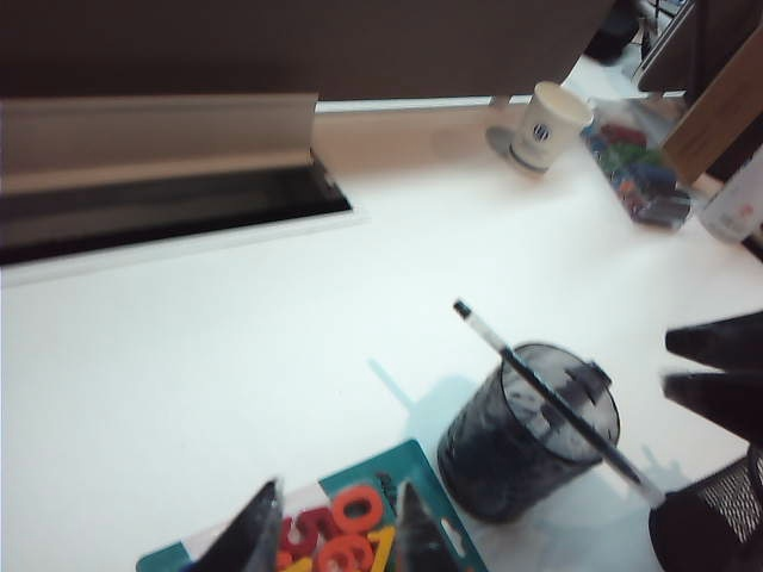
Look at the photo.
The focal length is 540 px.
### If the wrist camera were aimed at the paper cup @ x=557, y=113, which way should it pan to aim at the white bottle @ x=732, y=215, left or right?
right

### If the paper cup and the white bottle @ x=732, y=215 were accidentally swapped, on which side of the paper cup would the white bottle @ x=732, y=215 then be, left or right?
left

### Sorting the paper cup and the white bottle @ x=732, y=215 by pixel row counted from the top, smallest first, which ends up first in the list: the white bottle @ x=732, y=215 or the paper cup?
the paper cup

